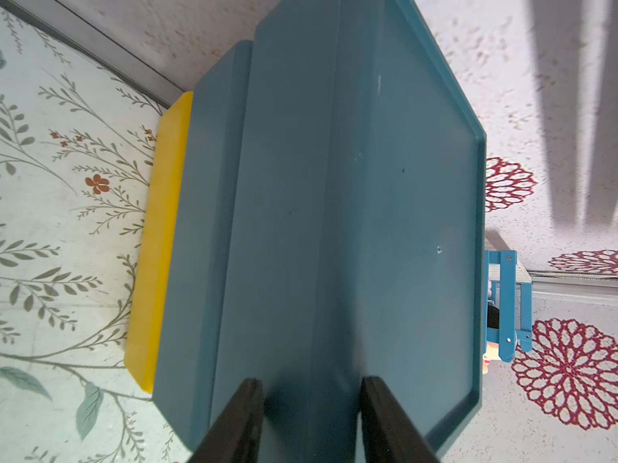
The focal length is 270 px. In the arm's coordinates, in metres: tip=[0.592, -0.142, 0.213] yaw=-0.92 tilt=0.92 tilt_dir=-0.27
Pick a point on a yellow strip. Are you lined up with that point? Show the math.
Yellow strip: at (150, 287)
Going straight down, the gripper lands at: (318, 391)
Gap right in the picture ≈ -0.014 m
Gap up in the picture ≈ 0.023 m
Picture right, in the arm's axes = (cos(yaw), sin(yaw)) = (cos(-0.92), sin(-0.92)) = (0.606, -0.796)
Picture up, in the arm's axes = (-sin(yaw), cos(yaw)) = (0.796, 0.606)
Move = gap right * picture right + gap up * picture up = -0.014 * (0.606, -0.796) + 0.023 * (0.796, 0.606) = (0.010, 0.025) m
Target = tip + move = (0.592, -0.142) + (0.010, 0.025) = (0.602, -0.117) m
Length of the move = sqrt(0.010^2 + 0.025^2) = 0.027 m
Lined up (within 0.02 m)? 0.027 >= 0.02, so no
